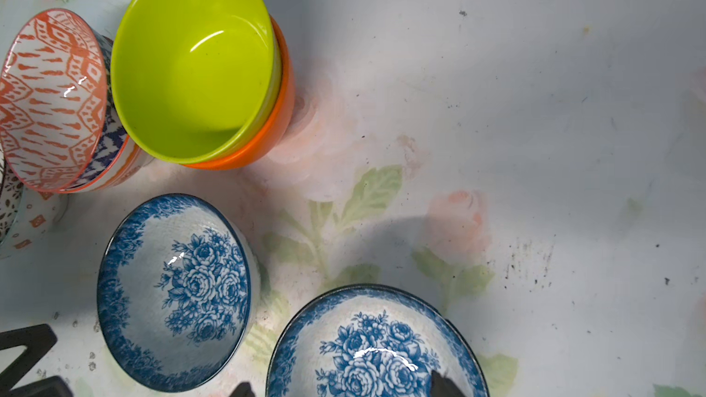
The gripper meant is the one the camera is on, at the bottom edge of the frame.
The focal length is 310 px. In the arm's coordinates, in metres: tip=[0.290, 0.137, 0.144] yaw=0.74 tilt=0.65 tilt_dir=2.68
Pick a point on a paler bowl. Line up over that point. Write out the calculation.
Paler bowl: at (364, 344)
Spot straight below the gripper: (382, 321)
Error right in the picture ≈ -0.013 m
Error up in the picture ≈ -0.016 m
Picture right, in the arm's axes = (cos(yaw), sin(yaw)) = (cos(0.74), sin(0.74)) = (0.738, 0.674)
Picture up, in the arm's axes = (-sin(yaw), cos(yaw)) = (-0.674, 0.738)
Move = error right × picture right + error up × picture up = -0.013 × (0.738, 0.674) + (-0.016) × (-0.674, 0.738) = (0.001, -0.021) m
Goal = tip + move = (0.290, 0.137) + (0.001, -0.021) = (0.291, 0.116) m
Distance to move = √(0.001² + (-0.021)²) = 0.021 m
Lined up before moving (within 0.02 m)? 0.021 ≥ 0.02, so no
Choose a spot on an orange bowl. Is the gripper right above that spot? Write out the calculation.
Orange bowl: at (271, 132)
Spot straight below the gripper: (382, 321)
Error right in the picture ≈ -0.066 m
Error up in the picture ≈ 0.112 m
Picture right, in the arm's axes = (cos(yaw), sin(yaw)) = (cos(0.74), sin(0.74)) = (0.738, 0.674)
Picture up, in the arm's axes = (-sin(yaw), cos(yaw)) = (-0.674, 0.738)
Move = error right × picture right + error up × picture up = -0.066 × (0.738, 0.674) + 0.112 × (-0.674, 0.738) = (-0.124, 0.038) m
Goal = tip + move = (0.290, 0.137) + (-0.124, 0.038) = (0.166, 0.175) m
Distance to move = √((-0.124)² + 0.038²) = 0.130 m
Lined up (within 0.02 m)? 0.130 ≥ 0.02, so no
